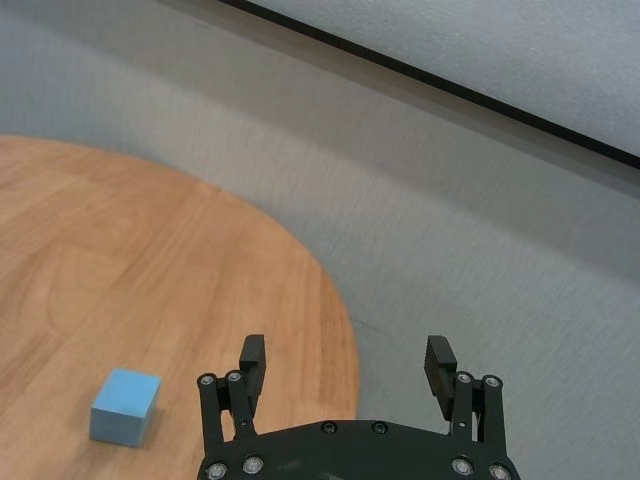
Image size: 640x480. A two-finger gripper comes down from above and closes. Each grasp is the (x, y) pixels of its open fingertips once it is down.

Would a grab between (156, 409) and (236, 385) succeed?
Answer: No

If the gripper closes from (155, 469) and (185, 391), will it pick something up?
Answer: No

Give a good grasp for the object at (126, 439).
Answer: [[82, 405], [167, 424]]

